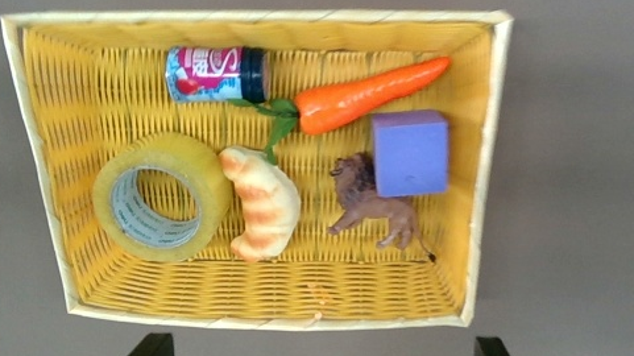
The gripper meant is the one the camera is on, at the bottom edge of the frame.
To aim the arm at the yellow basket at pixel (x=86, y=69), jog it 9.2 in left and 4.3 in up.
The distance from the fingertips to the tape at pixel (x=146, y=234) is 14.3 in.
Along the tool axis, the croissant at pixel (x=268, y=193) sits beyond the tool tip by 11.8 in.
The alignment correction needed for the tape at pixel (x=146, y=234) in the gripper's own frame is 7.4 in left and 1.7 in down.
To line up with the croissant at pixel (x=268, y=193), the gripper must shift left.
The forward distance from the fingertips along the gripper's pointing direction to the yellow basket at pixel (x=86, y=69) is 12.1 in.
